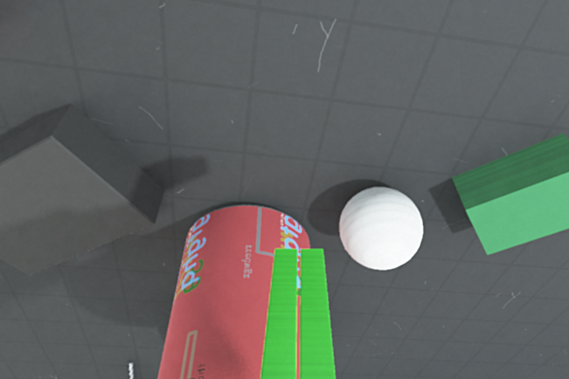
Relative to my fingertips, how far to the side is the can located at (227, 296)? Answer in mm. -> 32 mm to the left
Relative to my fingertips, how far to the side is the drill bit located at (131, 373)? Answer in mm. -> 150 mm to the left
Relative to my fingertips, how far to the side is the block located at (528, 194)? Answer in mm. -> 111 mm to the right
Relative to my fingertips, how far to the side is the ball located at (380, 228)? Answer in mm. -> 39 mm to the right
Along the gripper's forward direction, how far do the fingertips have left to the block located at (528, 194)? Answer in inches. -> roughly 2.3 in
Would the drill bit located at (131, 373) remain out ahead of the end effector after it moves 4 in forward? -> no
